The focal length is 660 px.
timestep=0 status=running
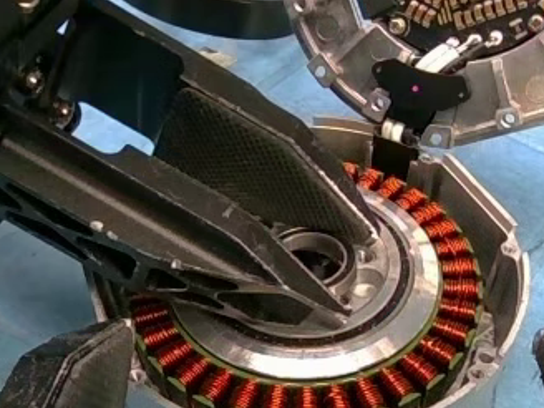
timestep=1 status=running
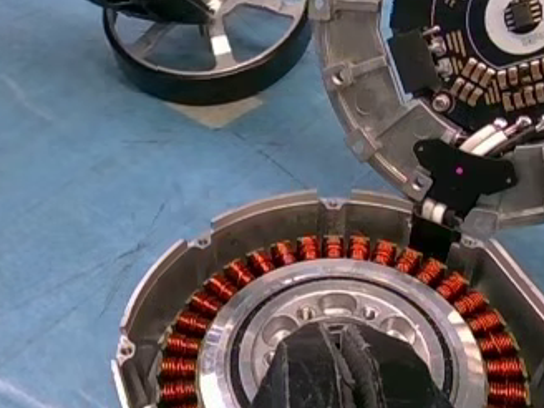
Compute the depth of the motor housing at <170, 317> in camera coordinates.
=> Close to 6.0 inches.
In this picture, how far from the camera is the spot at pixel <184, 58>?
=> The depth is 10.9 inches.
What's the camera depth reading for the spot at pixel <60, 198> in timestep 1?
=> Somewhere near 8.7 inches.
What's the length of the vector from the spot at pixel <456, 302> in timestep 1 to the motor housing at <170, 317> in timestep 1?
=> It's about 2.6 inches.
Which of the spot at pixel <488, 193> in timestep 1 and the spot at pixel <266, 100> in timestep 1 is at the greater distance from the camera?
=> That's the spot at pixel <266, 100> in timestep 1.
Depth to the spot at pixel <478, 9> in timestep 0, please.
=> Looks like 6.2 inches.
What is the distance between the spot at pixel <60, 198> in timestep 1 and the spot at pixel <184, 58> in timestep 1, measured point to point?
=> About 3.4 inches, straight-line.
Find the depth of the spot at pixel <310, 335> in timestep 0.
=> Its depth is about 5.1 inches.
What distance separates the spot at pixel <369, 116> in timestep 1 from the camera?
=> Its depth is about 6.4 inches.
